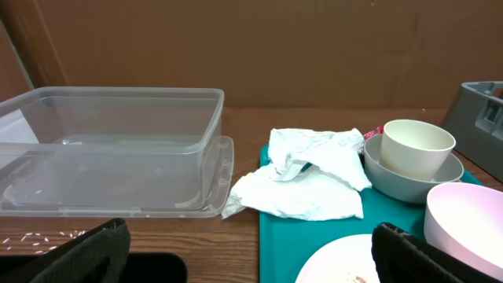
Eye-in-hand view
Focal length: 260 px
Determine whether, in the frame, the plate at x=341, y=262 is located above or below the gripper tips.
below
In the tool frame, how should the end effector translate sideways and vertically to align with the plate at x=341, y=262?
right 8.6 centimetres; down 13.9 centimetres
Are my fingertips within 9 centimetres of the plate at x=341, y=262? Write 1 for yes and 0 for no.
0
